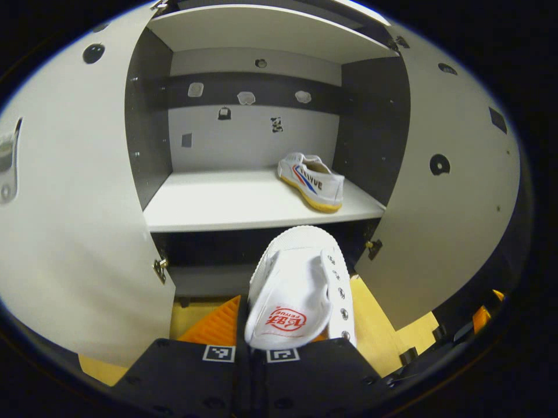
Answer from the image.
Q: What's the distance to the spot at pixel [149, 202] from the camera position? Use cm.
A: 29.1
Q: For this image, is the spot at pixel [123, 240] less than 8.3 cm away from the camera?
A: no
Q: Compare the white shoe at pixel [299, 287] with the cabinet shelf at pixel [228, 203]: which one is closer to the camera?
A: white shoe
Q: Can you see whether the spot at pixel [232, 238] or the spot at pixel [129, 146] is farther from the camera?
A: spot at pixel [232, 238]
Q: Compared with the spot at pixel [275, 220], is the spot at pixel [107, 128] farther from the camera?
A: no
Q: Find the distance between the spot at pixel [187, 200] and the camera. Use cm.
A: 31.9
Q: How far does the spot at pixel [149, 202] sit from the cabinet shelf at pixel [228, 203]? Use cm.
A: 15.8
